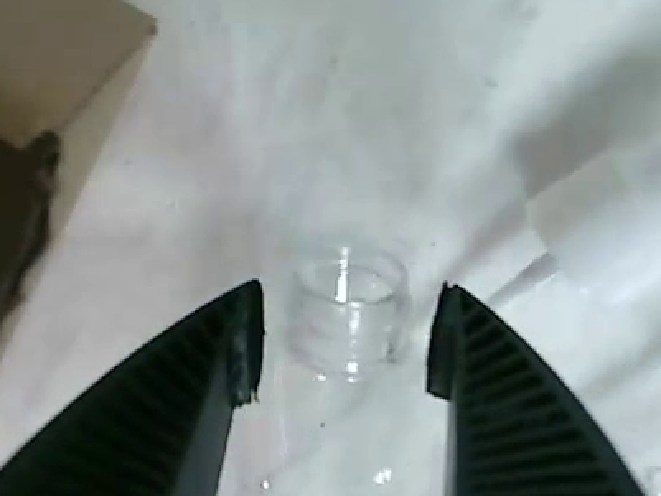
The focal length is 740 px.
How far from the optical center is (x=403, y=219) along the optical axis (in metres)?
0.146

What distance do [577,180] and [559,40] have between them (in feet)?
0.088

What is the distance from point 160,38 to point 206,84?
0.037 ft

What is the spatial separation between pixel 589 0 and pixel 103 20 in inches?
3.32

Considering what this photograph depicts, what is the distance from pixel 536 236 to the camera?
14.8 centimetres

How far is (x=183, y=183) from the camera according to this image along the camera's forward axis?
14.3cm

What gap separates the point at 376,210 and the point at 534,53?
0.133 ft

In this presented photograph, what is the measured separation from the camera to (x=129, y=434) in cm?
9.9

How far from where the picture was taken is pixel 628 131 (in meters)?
0.138

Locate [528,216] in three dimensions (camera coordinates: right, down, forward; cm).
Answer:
(3.8, -0.6, 14.5)

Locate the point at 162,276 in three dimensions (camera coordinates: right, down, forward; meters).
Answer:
(-0.034, 0.006, 0.151)

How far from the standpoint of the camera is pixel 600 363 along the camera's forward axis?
15.9 centimetres

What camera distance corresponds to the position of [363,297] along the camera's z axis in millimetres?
154

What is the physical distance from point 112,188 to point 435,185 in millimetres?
63

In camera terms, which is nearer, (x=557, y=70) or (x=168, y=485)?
(x=168, y=485)

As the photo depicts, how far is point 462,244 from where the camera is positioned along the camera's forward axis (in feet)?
0.486

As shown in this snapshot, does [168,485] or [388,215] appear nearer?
[168,485]

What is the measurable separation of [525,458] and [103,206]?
9.2cm

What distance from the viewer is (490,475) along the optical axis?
93 millimetres

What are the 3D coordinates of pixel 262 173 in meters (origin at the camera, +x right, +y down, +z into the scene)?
(-0.013, -0.014, 0.142)

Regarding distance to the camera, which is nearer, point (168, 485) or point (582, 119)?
point (168, 485)
